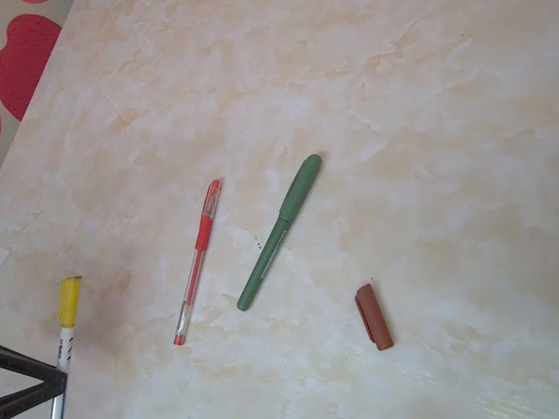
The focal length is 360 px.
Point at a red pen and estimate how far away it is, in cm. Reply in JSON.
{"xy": [216, 184], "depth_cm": 35.6}
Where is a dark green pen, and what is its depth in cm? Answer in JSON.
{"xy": [298, 191], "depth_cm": 30.7}
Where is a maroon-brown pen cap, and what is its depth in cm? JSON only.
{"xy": [366, 301], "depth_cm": 25.6}
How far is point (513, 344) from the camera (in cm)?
21.8
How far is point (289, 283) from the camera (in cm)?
29.7
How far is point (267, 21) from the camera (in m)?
0.394
